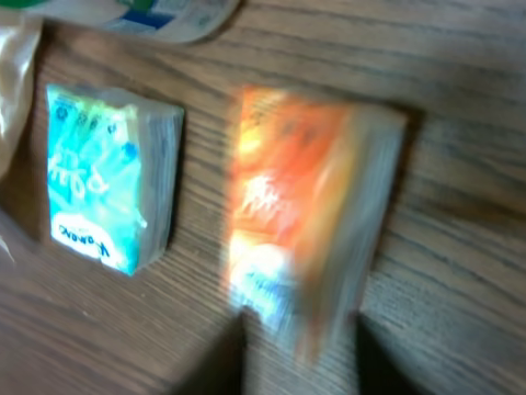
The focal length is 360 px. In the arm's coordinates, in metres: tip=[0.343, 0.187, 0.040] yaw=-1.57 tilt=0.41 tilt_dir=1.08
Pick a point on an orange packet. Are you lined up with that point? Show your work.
Orange packet: pixel (316, 148)
Where the gripper would land: (354, 258)
Gap right in the image ≈ -0.002 m
Gap up in the image ≈ 0.046 m
Image right, in the arm's axes = (cos(yaw), sin(yaw)) = (cos(-1.57), sin(-1.57)) = (0.001, -1.000)
Image up, in the arm's axes = (-sin(yaw), cos(yaw)) = (1.000, 0.001)
Move = gap right · image right + gap up · image up = -0.002 · (0.001, -1.000) + 0.046 · (1.000, 0.001) = (0.046, 0.002) m
Target = tip + move = (0.343, 0.187) + (0.046, 0.002) = (0.389, 0.189) m
Length of the move = √(0.046² + 0.002²) = 0.046 m
Lined up (within 0.02 m)? 0.046 ≥ 0.02, so no
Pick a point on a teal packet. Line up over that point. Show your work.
Teal packet: pixel (113, 137)
Where the gripper would land: (354, 258)
Gap right in the image ≈ -0.087 m
Gap up in the image ≈ 0.046 m
Image right, in the arm's axes = (cos(yaw), sin(yaw)) = (cos(-1.57), sin(-1.57)) = (0.001, -1.000)
Image up, in the arm's axes = (-sin(yaw), cos(yaw)) = (1.000, 0.001)
Move = gap right · image right + gap up · image up = -0.087 · (0.001, -1.000) + 0.046 · (1.000, 0.001) = (0.046, 0.087) m
Target = tip + move = (0.343, 0.187) + (0.046, 0.087) = (0.389, 0.274) m
Length of the move = √(0.046² + 0.087²) = 0.098 m
Lined up to begin with (within 0.02 m)? 0.098 ≥ 0.02, so no
